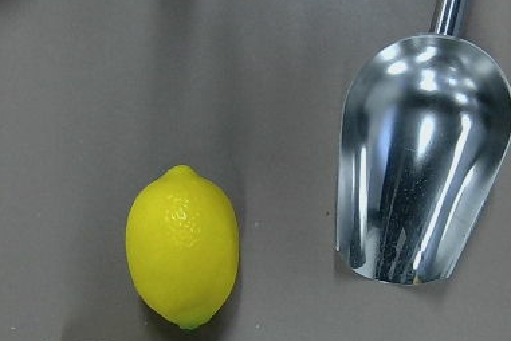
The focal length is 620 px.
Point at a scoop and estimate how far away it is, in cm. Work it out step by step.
Pixel: (429, 106)
Endpoints: (355, 79), (510, 89)
Size in the image = sqrt((510 - 355)**2 + (89 - 79)**2) = 155 px
Real size ~ 8.7 cm
Depth = focal length * real size / size in the image = 620 * 8.7 / 155 = 34.8 cm
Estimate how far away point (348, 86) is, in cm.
40.0
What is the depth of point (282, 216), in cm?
39.4
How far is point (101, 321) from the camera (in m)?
0.394
